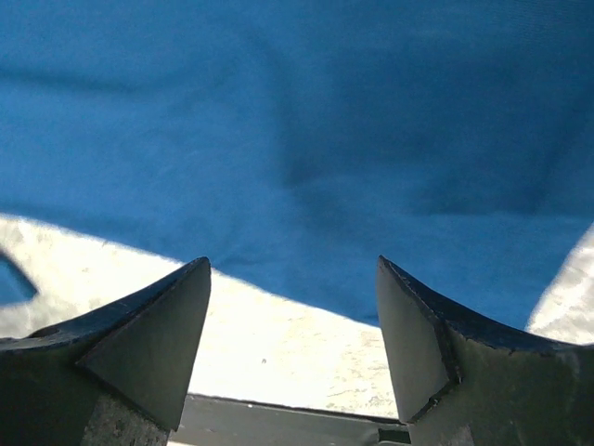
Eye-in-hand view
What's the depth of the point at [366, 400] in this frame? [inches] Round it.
11 in.
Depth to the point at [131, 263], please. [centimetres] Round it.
25 cm.
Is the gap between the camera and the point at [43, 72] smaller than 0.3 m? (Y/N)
Y.
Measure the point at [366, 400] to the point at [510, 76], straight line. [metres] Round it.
0.25 m.
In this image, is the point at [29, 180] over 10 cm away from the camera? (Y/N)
Y.
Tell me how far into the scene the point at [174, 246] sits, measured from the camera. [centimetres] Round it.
23 cm.
